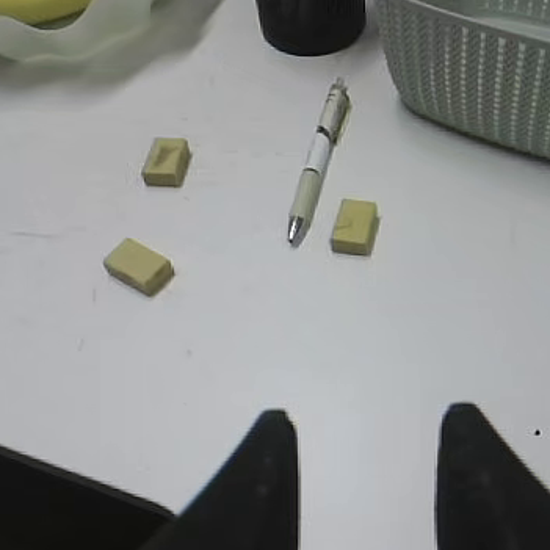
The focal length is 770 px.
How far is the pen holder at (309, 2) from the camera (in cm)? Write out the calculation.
Physical size ≈ 7.1 cm
Edge pixels: (259, 9), (364, 9)
Size in pixels = 364 - 259 = 105 px
Depth = focal length * physical size / size in pixels = 770 * 7.1 / 105 = 52.1 cm
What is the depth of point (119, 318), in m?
0.407
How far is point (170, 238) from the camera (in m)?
0.438
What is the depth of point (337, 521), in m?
0.337
